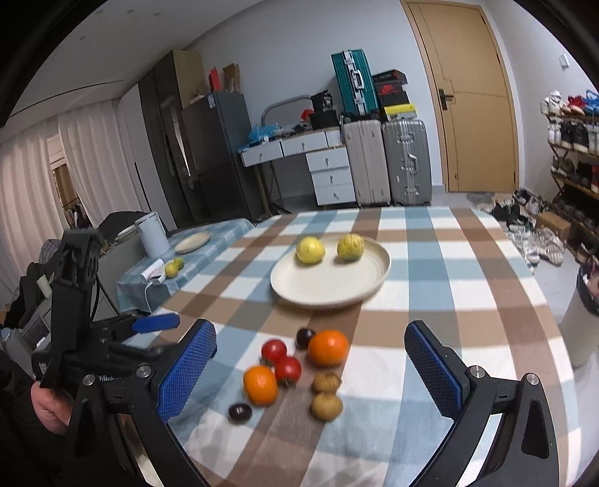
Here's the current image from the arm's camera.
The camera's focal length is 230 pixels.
- How wide is the yellow lemon @ [309, 251], for grasping purposes?
- Around 5.0 centimeters, I'd say.
- Which lies at the greater depth: the yellow lemon @ [309, 251] or the cream plate @ [198, 239]?
- The cream plate sits farther back.
